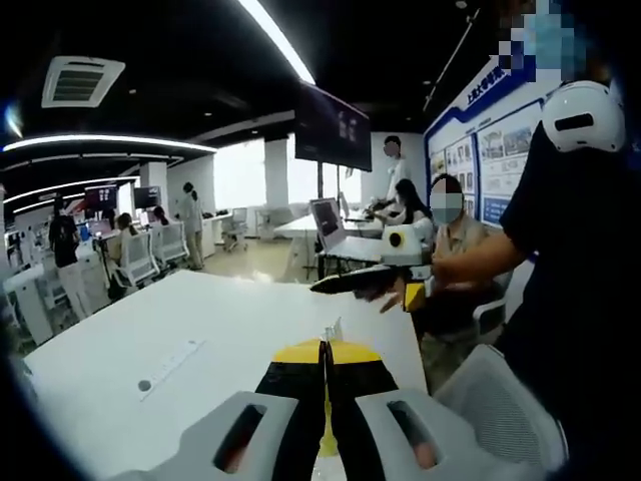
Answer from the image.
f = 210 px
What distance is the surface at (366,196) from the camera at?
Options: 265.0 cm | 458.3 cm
458.3 cm
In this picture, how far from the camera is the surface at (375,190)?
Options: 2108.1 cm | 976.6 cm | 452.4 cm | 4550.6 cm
452.4 cm
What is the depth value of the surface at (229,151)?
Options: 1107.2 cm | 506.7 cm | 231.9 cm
506.7 cm
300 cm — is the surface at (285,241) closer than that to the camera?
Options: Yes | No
No
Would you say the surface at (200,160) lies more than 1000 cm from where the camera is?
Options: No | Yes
No
